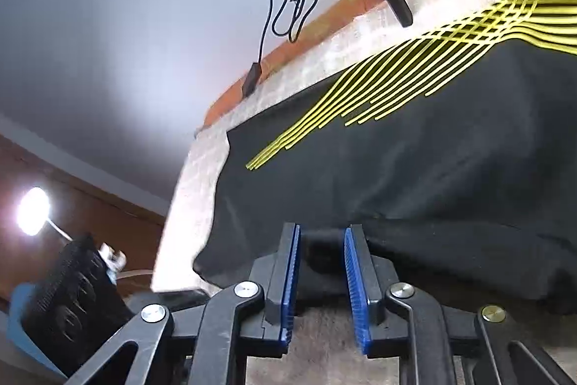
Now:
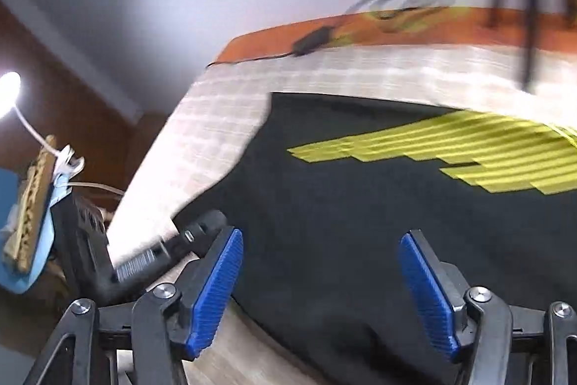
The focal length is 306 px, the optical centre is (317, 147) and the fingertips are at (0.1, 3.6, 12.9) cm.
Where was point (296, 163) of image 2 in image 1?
[252, 174]
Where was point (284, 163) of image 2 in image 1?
[244, 179]
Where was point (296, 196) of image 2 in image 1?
[256, 199]
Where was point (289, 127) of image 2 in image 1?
[243, 150]
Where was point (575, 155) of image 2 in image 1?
[451, 47]
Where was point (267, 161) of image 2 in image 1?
[234, 184]
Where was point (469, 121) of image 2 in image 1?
[357, 72]
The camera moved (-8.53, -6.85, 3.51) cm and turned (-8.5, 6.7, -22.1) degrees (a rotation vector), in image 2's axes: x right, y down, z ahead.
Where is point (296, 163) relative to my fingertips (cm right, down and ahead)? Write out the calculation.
In image 1: (252, 174)
Lens distortion: small
With the camera's turn undone = (252, 174) rotated by (8.5, -6.7, 22.1) degrees = (217, 95)
Shift in x = 217 - 296 = -79 px
Pixels from centre = 217 - 317 = -100 px
Depth = (focal length · move right - pixels from centre · move ahead) / shift = (306 · (-8.53) - (-100) · 3.51) / (-79) = (-2610.18 - (-351)) / (-79) = -2259.18 / (-79) = 28.6 cm
Right of the camera = (x - centre x) · depth / focal length = (296 - 317) · 28.6 / 306 = -2.0 cm
Down from the camera = (y - centre y) · depth / focal length = (163 - 147) · 28.6 / 306 = 1.5 cm
From the fingertips = (right, down, depth) - fingertips = (-2.0, 1.5, 28.6) - (0.1, 3.6, 12.9) = (-2.1, -2.1, 15.7) cm
If I closed now, would that point be between the fingertips? no
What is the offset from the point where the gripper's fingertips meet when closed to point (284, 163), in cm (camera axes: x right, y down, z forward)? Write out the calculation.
In image 1: (244, 179)
Lens distortion: small
With the camera's turn undone = (244, 179) rotated by (8.5, -6.7, 22.1) degrees = (207, 97)
Shift in x = 207 - 284 = -77 px
Pixels from centre = 207 - 317 = -110 px
Depth = (focal length · move right - pixels from centre · move ahead) / shift = (306 · (-8.53) - (-110) · 3.51) / (-77) = (-2610.18 - (-386.1)) / (-77) = -2224.08 / (-77) = 28.9 cm
Right of the camera = (x - centre x) · depth / focal length = (284 - 317) · 28.9 / 306 = -3.1 cm
Down from the camera = (y - centre y) · depth / focal length = (163 - 147) · 28.9 / 306 = 1.5 cm
From the fingertips = (right, down, depth) - fingertips = (-3.1, 1.5, 28.9) - (0.1, 3.6, 12.9) = (-3.2, -2.1, 16.0) cm
If I closed now, would that point be between the fingertips? no
